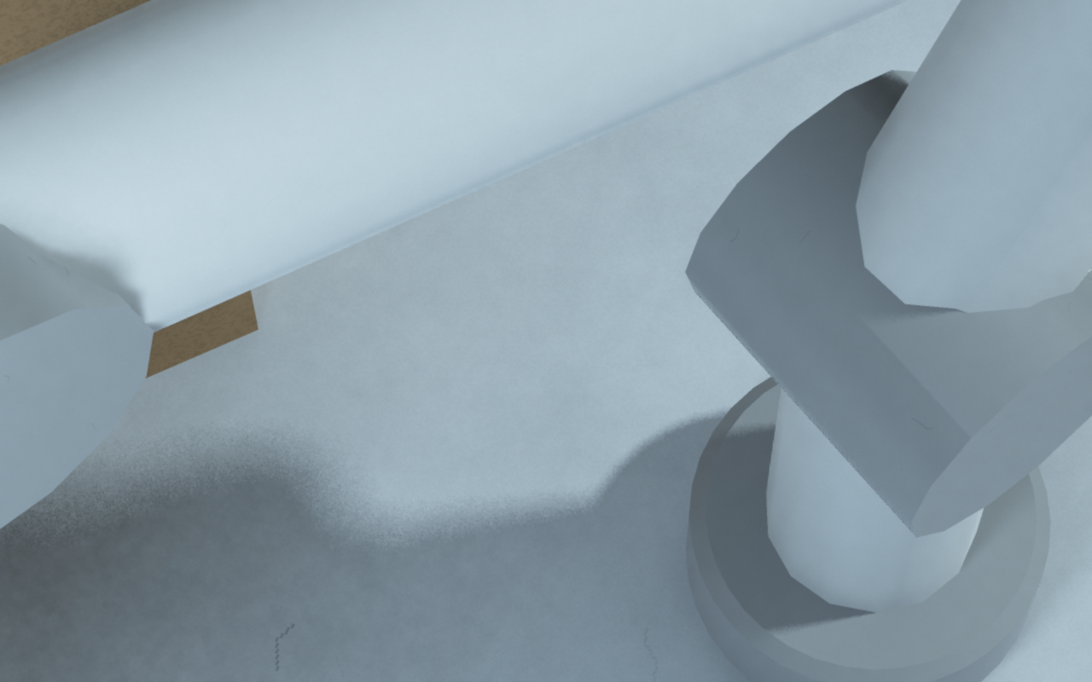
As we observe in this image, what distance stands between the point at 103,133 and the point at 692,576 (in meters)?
0.344

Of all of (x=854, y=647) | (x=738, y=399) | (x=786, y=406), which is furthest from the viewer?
(x=738, y=399)

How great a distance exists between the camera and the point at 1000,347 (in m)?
0.736

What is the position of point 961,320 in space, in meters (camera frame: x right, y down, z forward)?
(0.087, -0.004, 0.739)

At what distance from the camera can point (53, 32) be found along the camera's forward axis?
0.773 metres

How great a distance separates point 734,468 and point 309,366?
0.125 m

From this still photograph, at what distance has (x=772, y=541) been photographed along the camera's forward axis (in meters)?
0.892

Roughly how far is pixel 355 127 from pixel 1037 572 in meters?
0.341

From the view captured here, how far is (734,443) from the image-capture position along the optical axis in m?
0.904

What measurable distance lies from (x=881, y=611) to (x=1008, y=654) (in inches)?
1.97

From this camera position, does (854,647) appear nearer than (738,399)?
Yes

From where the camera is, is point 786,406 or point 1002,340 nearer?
point 1002,340

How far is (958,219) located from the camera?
0.723 meters

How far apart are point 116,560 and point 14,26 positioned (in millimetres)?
208

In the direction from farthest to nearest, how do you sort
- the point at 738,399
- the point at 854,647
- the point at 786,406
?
the point at 738,399, the point at 854,647, the point at 786,406

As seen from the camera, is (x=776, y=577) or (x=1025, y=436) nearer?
(x=1025, y=436)

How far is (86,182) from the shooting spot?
60.1cm

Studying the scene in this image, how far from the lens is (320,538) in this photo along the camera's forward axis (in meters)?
0.931

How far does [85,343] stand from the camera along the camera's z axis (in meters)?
0.608

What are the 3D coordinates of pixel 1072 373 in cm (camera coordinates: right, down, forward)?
(11.2, 0.7, 75.2)

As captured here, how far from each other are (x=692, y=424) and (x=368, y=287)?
0.096m

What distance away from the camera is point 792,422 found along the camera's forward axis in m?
0.818

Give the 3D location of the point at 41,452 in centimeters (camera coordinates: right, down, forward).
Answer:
(-9.0, 2.0, 63.0)
